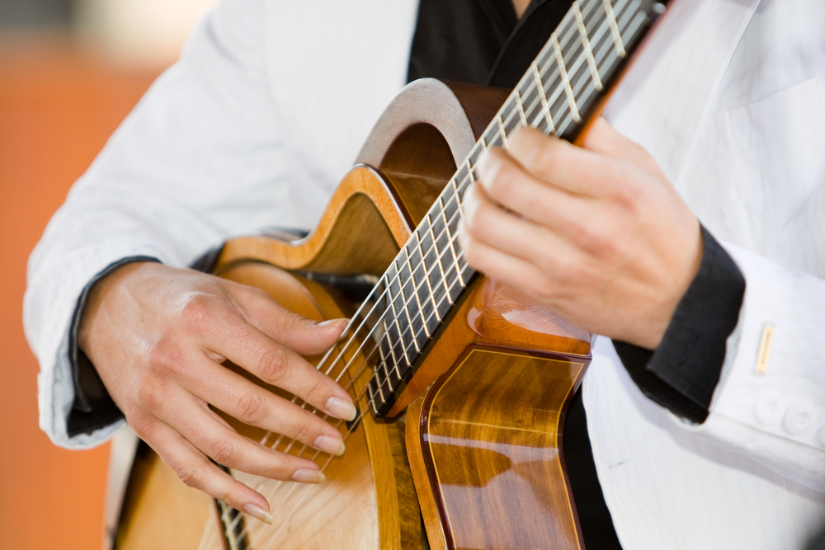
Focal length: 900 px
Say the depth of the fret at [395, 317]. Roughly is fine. 53 cm
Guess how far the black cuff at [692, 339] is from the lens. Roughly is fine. 42 cm
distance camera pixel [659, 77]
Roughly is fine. 57 cm
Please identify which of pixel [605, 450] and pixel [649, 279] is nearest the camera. pixel [649, 279]
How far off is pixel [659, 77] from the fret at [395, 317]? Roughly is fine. 23 cm
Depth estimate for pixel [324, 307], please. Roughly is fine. 61 cm
